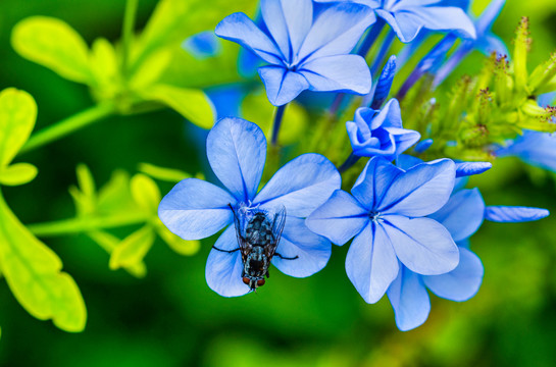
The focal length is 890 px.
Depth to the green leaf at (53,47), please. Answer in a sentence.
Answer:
I'd estimate 153 millimetres.
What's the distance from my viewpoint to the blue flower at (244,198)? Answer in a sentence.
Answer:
The blue flower at (244,198) sits about 127 millimetres away.
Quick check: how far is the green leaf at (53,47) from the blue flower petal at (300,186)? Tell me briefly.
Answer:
Estimated: 58 millimetres.
